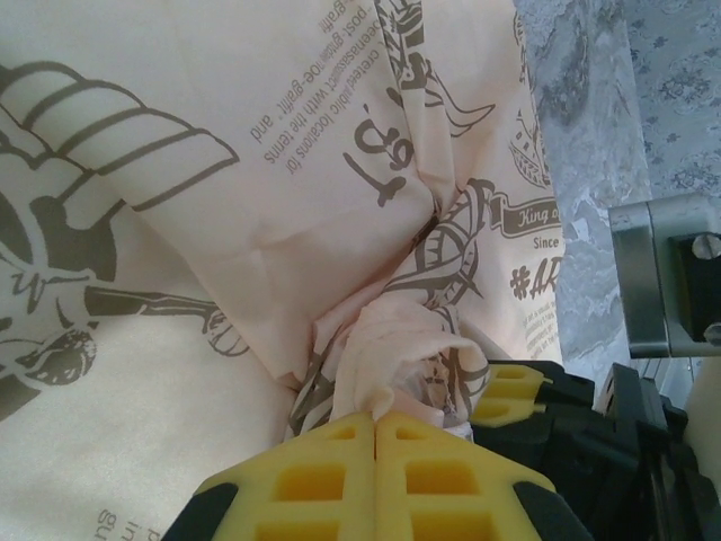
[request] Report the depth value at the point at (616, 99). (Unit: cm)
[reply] Roughly 43.1 centimetres from the viewpoint.
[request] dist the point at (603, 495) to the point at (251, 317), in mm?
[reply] It comes to 108 millimetres.
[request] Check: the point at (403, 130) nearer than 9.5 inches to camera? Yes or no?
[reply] yes
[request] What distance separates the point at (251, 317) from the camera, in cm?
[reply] About 13.3 centimetres from the camera.
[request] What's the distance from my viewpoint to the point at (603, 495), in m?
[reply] Looks like 0.114 metres.
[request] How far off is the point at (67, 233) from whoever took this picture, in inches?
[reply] Roughly 4.5 inches.
